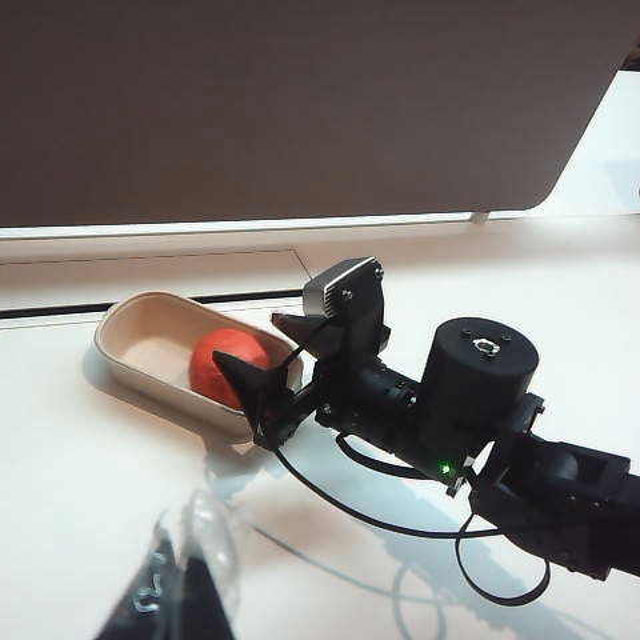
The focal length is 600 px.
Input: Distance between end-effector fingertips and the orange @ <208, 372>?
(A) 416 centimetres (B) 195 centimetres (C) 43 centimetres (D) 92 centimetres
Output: C
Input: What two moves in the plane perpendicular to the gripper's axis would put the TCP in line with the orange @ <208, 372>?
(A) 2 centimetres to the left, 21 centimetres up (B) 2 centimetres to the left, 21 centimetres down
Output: B
